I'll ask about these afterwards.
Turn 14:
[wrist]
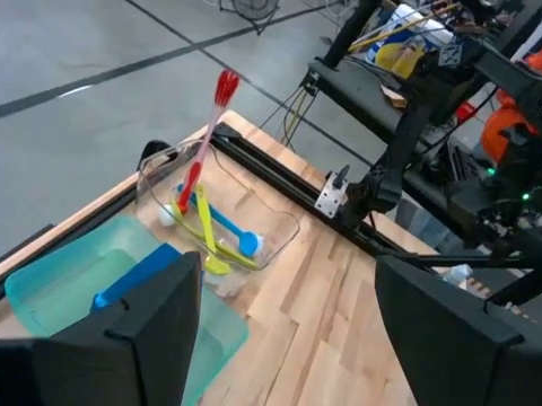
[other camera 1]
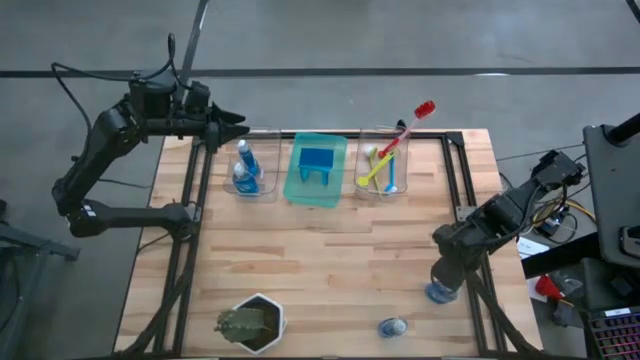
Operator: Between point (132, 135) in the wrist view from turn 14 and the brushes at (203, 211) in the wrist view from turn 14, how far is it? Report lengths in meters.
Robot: 1.54 metres.
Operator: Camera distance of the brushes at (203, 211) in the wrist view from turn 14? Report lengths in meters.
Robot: 0.65 metres.
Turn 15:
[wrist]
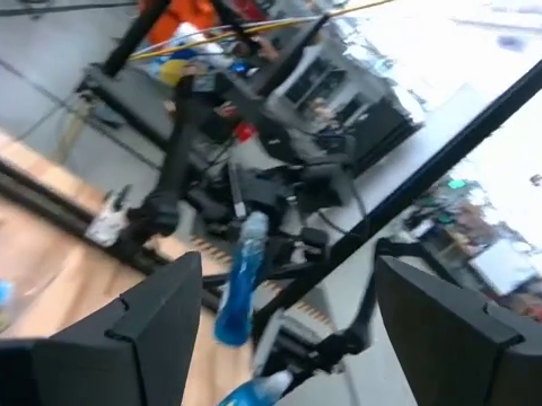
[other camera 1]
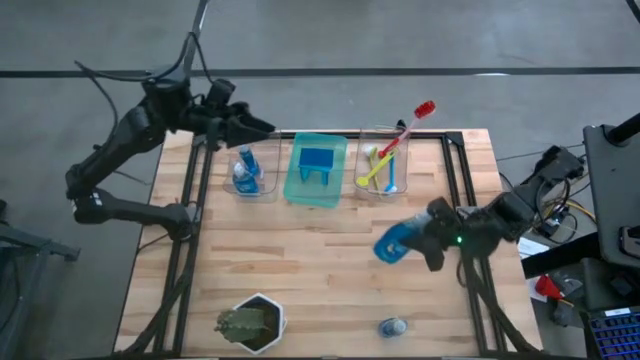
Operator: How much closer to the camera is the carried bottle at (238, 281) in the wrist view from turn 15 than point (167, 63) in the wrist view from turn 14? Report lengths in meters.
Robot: 2.20 metres.
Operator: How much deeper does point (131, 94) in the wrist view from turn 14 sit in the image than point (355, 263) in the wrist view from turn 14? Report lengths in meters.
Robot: 1.45 metres.
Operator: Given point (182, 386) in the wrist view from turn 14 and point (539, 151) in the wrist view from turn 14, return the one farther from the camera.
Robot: Point (539, 151) in the wrist view from turn 14.
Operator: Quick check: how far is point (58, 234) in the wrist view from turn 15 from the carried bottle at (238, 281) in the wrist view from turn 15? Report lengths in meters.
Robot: 0.42 metres.
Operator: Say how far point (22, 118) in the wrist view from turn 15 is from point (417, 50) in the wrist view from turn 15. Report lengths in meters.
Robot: 3.84 metres.
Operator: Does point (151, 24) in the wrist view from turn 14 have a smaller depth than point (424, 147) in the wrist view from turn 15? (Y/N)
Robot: Y.
